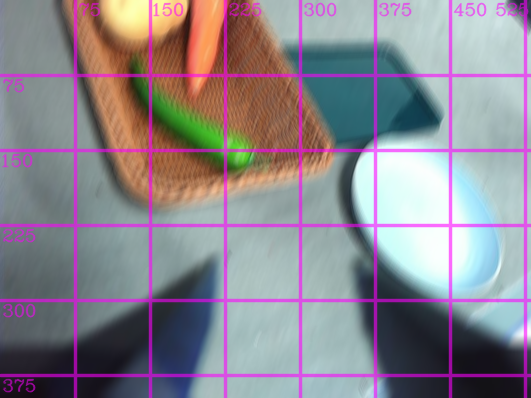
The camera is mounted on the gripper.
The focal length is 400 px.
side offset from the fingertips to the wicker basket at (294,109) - Right: 0.7 centimetres.
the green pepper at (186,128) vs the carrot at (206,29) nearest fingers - The green pepper.
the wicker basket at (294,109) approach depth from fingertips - 28.4 centimetres.
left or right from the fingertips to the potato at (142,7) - Left.
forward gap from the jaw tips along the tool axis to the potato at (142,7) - 30.5 centimetres.
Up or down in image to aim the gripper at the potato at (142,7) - Up.
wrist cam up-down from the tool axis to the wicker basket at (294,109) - Up: 0.7 centimetres.
